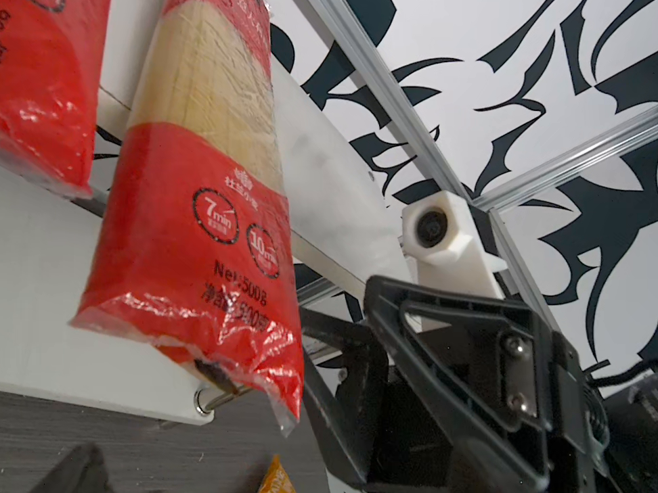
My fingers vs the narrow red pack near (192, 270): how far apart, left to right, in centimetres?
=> left: 2.3 centimetres
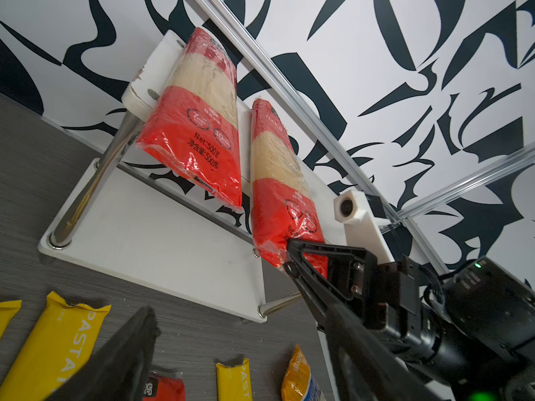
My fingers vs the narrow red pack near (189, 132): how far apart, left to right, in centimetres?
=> left: 3.4 centimetres
